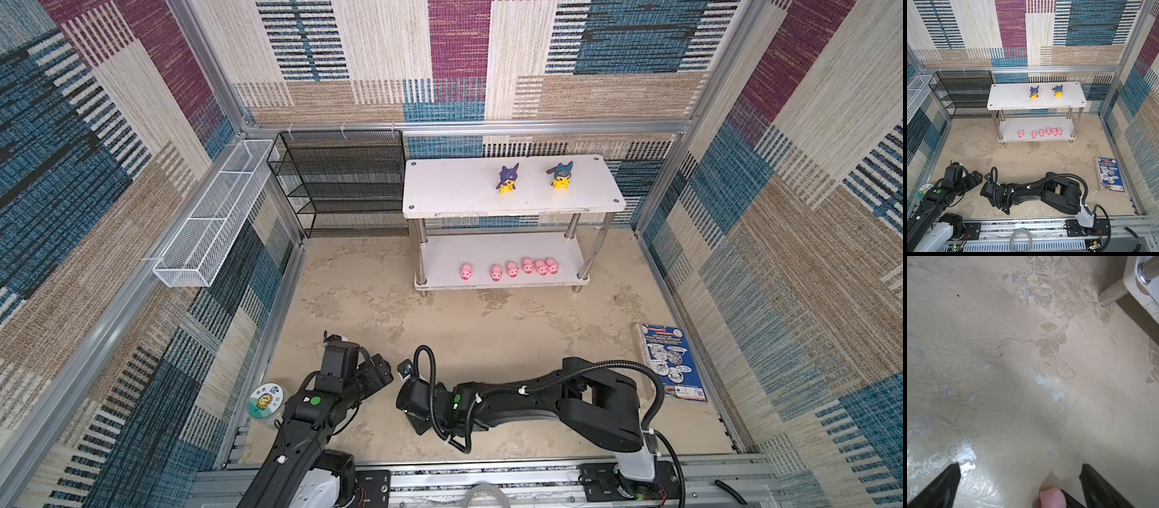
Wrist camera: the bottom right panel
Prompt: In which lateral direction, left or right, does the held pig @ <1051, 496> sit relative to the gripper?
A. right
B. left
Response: A

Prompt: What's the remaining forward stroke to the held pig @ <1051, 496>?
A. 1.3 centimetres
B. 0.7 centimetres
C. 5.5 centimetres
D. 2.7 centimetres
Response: D

